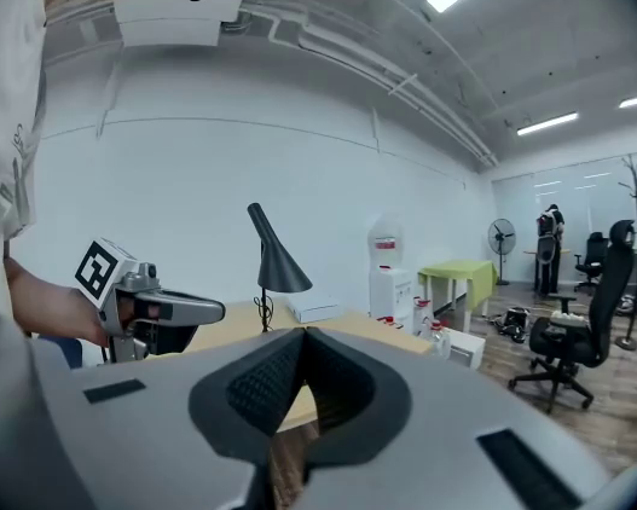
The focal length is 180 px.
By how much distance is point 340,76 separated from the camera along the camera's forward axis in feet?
5.238

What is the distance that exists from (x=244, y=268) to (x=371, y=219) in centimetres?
125.3

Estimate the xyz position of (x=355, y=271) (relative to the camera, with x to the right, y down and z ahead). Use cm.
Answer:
(34.5, 15.2, 166.8)

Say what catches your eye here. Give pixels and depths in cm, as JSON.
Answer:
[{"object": "green table", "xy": [462, 273], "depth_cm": 165.3}, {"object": "lamp", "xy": [273, 258], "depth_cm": 47.1}]

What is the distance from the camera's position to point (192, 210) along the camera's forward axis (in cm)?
106.0

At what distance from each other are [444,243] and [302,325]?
2516 mm

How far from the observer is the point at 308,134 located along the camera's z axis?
1.432 m

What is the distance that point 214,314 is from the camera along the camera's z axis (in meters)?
0.196

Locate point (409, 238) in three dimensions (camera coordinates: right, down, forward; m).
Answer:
(1.062, -0.180, 2.019)

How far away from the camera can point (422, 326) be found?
4.234 ft

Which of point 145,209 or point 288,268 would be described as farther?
point 145,209

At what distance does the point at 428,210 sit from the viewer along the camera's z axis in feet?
7.274

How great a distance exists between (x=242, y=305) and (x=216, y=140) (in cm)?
121.6

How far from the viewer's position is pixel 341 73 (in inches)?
63.30

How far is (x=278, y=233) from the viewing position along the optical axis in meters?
1.342

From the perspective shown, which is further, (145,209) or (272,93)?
(272,93)

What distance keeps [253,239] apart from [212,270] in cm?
35.7

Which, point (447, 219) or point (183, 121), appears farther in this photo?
point (447, 219)
